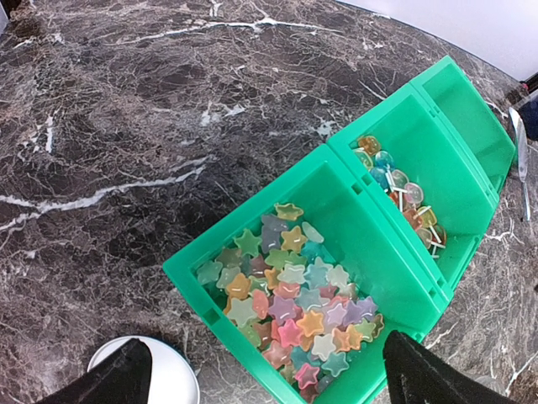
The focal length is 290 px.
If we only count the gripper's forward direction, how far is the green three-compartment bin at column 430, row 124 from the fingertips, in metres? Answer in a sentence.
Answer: Along where the gripper points, the separation between its tips and the green three-compartment bin at column 430, row 124 is 0.163 m.
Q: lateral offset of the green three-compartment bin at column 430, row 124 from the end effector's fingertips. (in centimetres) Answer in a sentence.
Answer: The arm's lateral step to align the jaws with the green three-compartment bin at column 430, row 124 is 14.3 cm to the right.
